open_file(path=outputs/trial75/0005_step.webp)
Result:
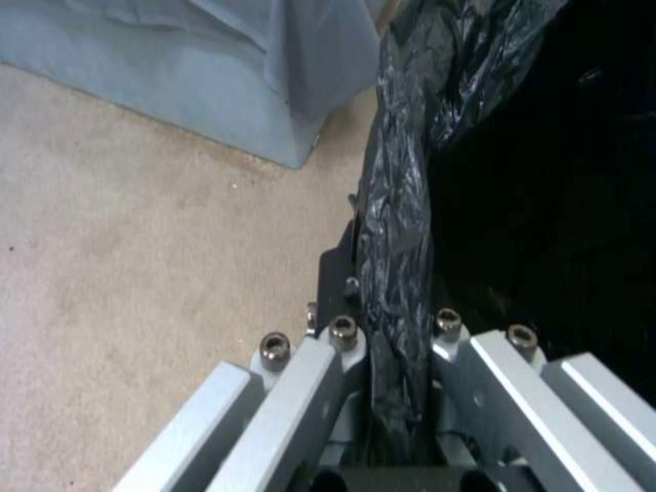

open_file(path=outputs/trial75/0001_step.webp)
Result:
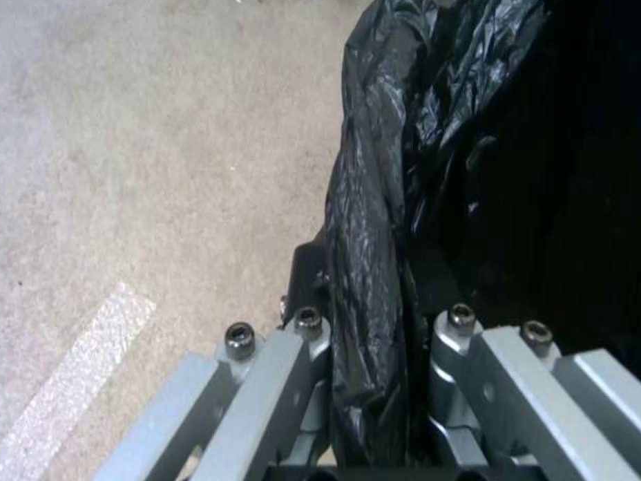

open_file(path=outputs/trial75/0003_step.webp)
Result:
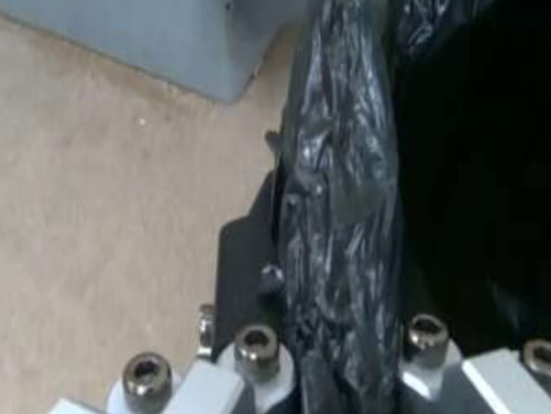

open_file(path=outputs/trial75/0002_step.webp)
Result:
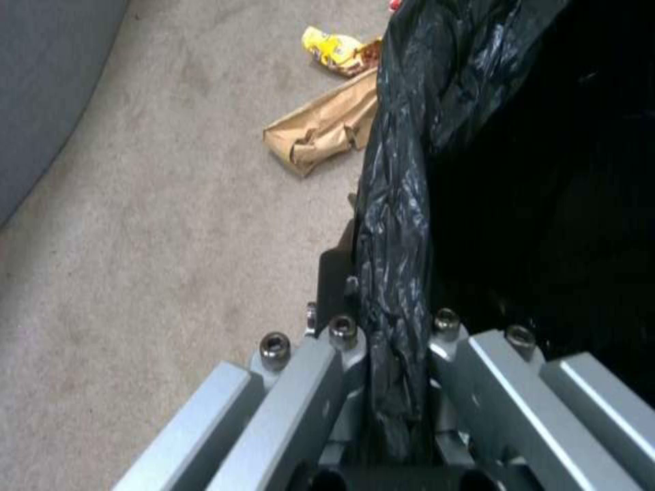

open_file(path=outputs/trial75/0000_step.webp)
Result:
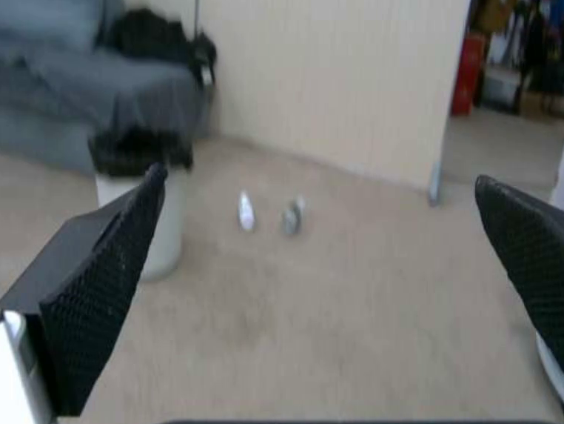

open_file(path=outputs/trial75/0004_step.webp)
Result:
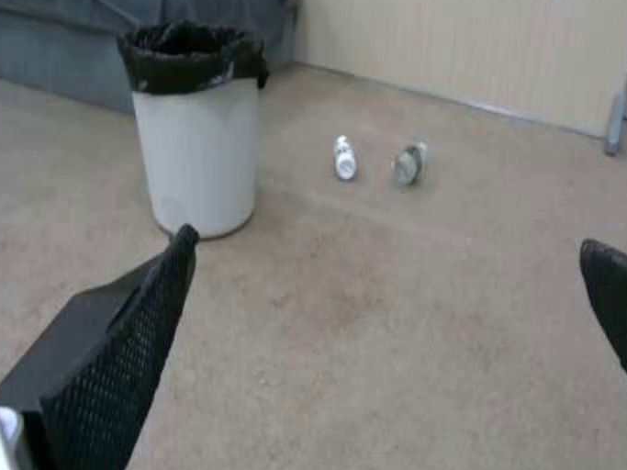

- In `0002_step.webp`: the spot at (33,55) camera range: 52.3cm.
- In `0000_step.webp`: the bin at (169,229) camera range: 97.0cm.
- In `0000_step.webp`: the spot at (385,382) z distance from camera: 78.3cm.
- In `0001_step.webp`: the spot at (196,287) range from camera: 33.0cm.
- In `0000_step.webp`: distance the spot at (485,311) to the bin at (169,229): 90.0cm.
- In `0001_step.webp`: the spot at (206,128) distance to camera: 40.0cm.
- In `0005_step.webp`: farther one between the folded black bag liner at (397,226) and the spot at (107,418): The spot at (107,418).
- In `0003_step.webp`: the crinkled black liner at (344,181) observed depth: 11.7cm.
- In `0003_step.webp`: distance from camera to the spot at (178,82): 67.0cm.
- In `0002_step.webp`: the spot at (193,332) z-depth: 43.0cm.
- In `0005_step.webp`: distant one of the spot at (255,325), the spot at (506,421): The spot at (255,325).
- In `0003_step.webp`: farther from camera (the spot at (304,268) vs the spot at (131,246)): The spot at (131,246).
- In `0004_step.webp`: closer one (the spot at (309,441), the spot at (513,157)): The spot at (309,441).
